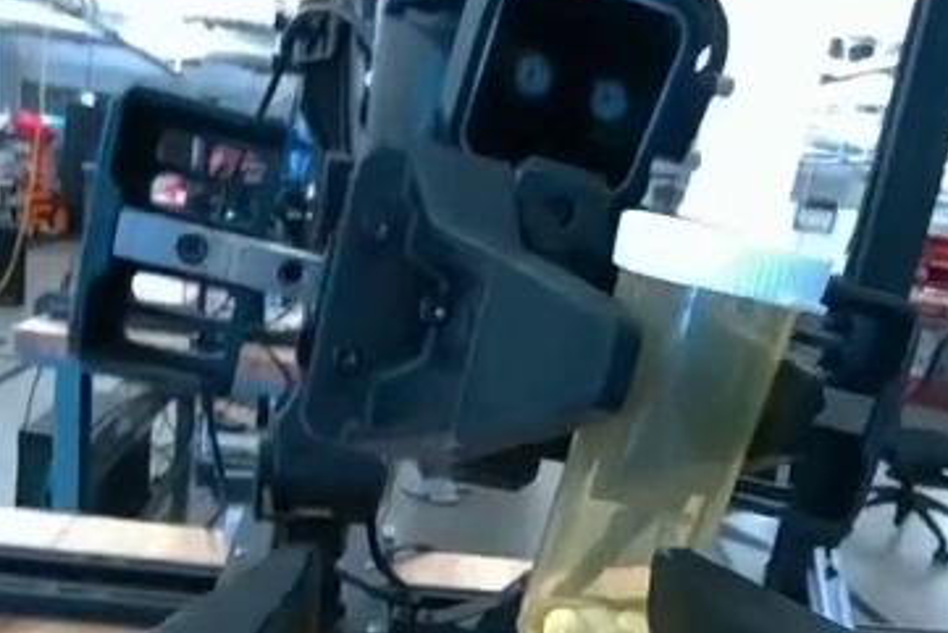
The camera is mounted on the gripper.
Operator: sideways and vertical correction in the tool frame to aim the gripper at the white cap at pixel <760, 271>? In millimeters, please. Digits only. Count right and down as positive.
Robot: 44, -34
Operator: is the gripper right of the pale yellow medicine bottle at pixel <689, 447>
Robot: no
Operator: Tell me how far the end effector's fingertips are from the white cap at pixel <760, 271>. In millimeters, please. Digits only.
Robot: 70
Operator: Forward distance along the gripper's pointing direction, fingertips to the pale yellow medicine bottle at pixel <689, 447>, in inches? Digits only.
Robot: 1.3
